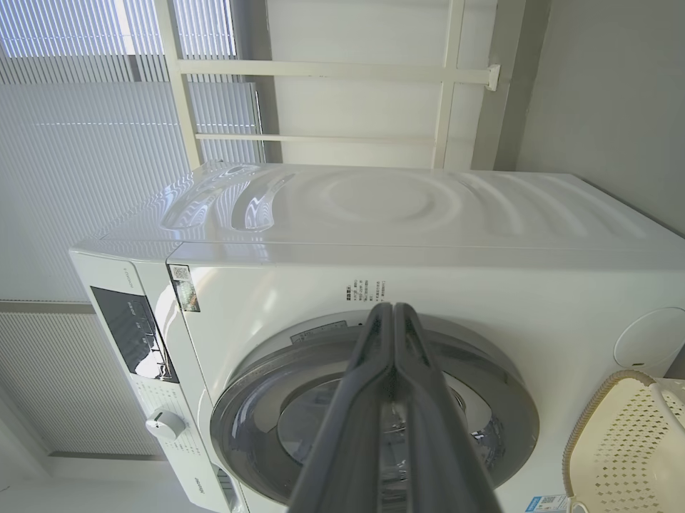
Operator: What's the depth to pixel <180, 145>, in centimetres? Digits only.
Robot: 122
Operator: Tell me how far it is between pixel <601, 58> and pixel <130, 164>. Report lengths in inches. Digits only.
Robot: 55
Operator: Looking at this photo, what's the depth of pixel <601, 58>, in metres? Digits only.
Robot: 0.64
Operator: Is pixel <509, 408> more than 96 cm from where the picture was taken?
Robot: No
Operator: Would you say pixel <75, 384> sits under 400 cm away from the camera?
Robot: Yes
